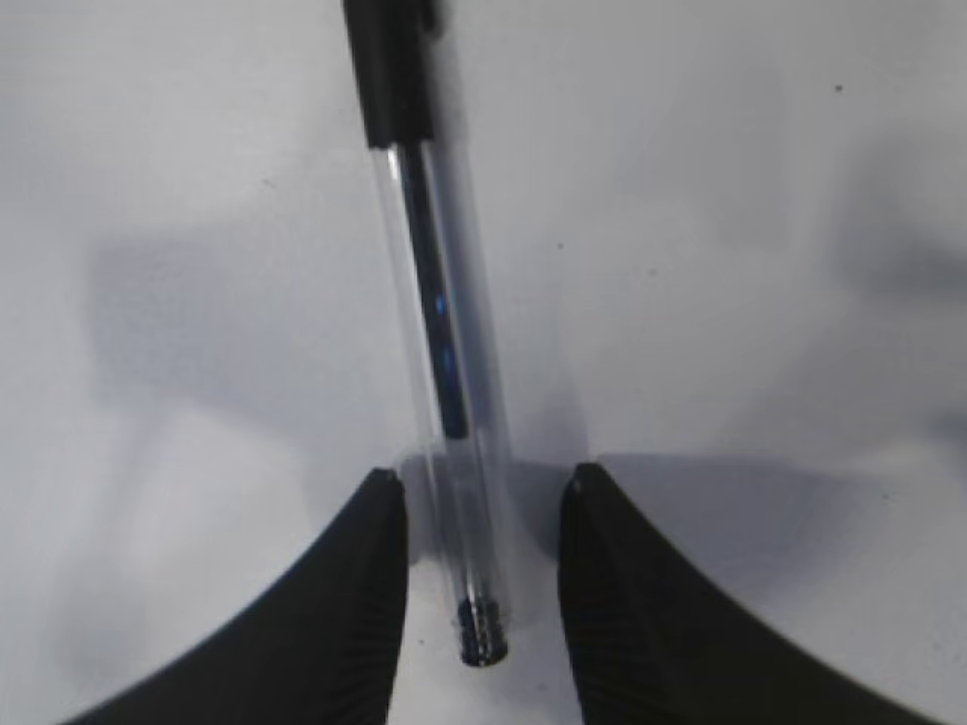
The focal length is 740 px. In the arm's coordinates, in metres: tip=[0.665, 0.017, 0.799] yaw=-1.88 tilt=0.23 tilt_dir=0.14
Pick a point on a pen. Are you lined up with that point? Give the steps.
Pen: pixel (437, 323)
Where the gripper would land: (480, 487)
Gap right in the image ≈ -0.007 m
Gap up in the image ≈ 0.027 m
Image right, in the arm's axes = (cos(yaw), sin(yaw)) = (cos(-1.88), sin(-1.88)) = (-0.304, -0.953)
Image up, in the arm's axes = (-sin(yaw), cos(yaw)) = (0.953, -0.304)
Move = gap right · image right + gap up · image up = -0.007 · (-0.304, -0.953) + 0.027 · (0.953, -0.304) = (0.028, -0.002) m
New position = tip + move = (0.665, 0.017) + (0.028, -0.002) = (0.693, 0.015) m
Distance to move = √(0.028² + (-0.002)²) = 0.028 m
Lined up (within 0.02 m)? 0.028 ≥ 0.02, so no
